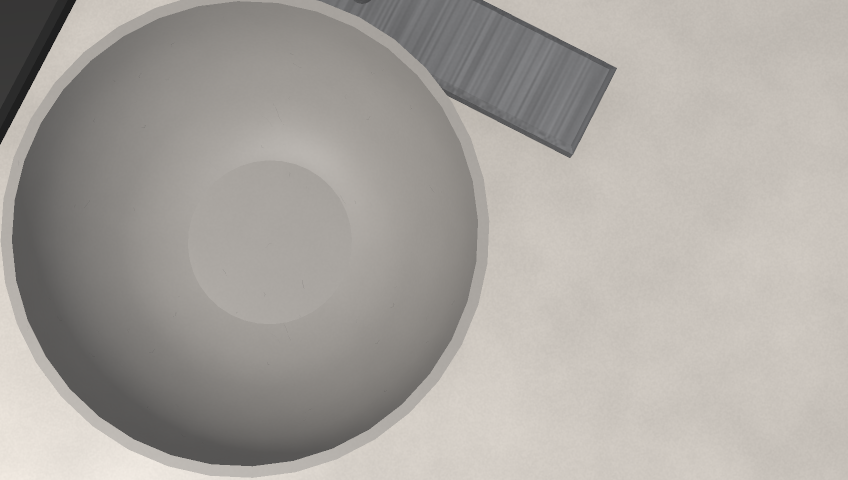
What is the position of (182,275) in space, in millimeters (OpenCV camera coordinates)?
(-74, 11, 356)

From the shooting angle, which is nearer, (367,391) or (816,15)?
(367,391)

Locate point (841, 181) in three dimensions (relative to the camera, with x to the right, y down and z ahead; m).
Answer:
(0.131, -0.018, 0.362)

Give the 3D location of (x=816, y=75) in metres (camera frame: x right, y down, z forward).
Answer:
(0.123, -0.052, 0.364)

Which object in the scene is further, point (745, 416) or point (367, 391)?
point (745, 416)

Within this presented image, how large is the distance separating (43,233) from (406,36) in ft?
0.398

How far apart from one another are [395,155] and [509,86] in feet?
0.134

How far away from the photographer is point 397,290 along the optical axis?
1.142 feet

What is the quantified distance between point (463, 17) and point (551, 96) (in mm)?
36

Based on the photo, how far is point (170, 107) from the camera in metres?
0.345

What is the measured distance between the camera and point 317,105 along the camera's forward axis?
0.351 m

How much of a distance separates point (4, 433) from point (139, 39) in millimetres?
132

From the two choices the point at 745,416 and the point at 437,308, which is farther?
the point at 745,416

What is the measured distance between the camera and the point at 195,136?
35.4cm

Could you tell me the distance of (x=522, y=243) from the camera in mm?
361

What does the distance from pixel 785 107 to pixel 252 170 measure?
0.168 meters

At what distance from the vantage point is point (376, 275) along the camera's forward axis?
0.354 meters

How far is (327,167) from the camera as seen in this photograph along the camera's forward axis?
357 millimetres

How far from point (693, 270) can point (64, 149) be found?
0.191 metres

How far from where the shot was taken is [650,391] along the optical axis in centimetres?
35.8

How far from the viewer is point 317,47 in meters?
0.333
